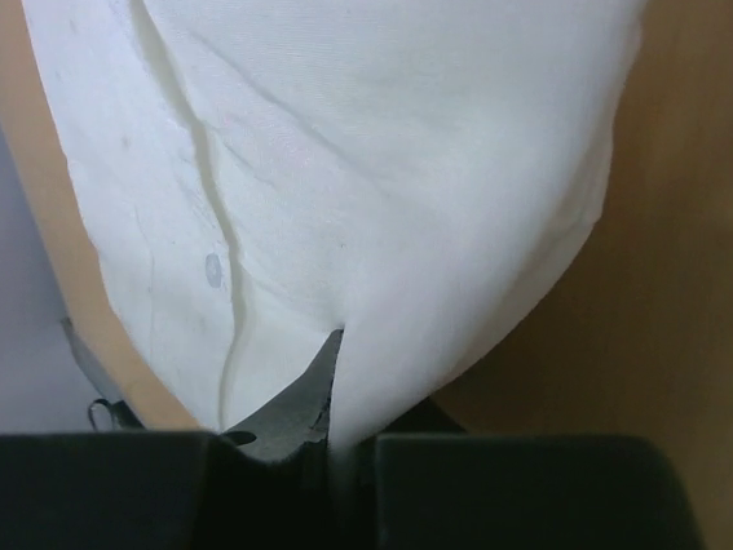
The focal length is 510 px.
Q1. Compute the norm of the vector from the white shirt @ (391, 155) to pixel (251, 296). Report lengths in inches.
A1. 3.5 in

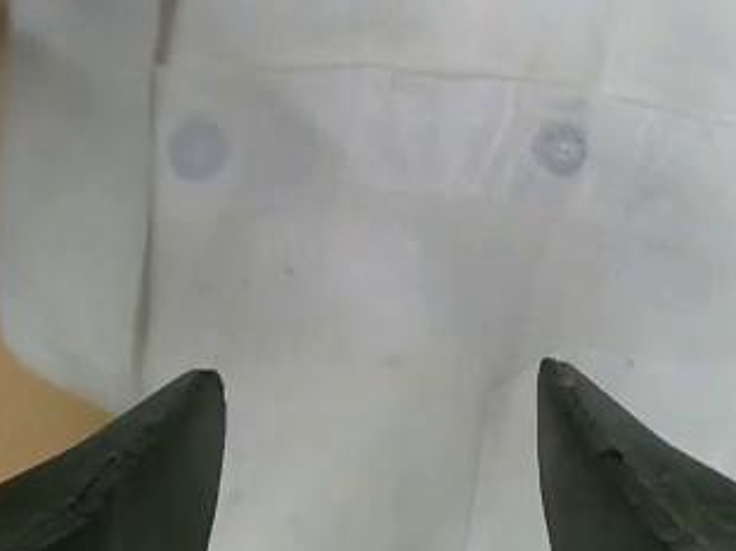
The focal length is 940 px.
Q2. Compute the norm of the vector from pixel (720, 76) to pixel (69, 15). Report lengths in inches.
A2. 6.0 in

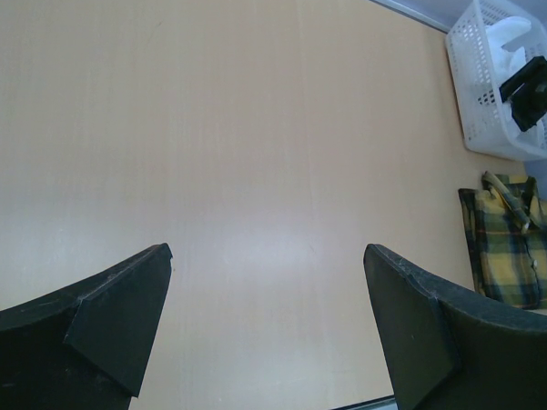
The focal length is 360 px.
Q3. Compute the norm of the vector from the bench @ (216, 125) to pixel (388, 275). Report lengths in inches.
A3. 15.5 in

